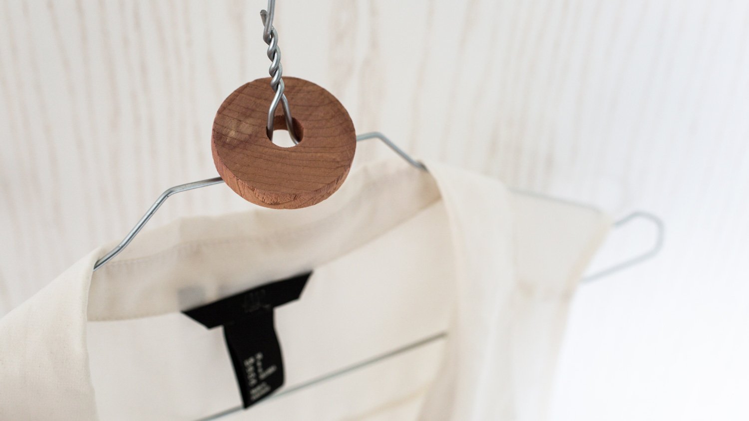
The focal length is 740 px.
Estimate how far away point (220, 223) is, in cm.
30.7
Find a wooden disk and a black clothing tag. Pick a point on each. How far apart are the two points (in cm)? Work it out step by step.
Wooden disk: pixel (275, 161), depth ~ 24.0 cm
Black clothing tag: pixel (253, 333), depth ~ 32.8 cm
Gap in the image plane ~ 7.4 cm
Depth gap = 32.8 - 24.0 = 8.8 cm
Total distance = sqrt(gap in the image plane**2 + depth gap**2) = sqrt(7.4**2 + 8.8**2) = 11.5 cm
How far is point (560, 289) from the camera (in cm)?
41.5
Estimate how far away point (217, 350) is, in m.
0.331
